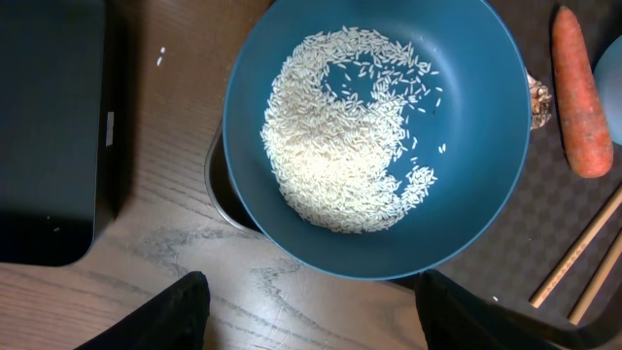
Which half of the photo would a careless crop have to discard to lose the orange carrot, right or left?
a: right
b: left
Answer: a
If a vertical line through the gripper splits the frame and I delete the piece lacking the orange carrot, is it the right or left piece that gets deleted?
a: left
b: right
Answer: a
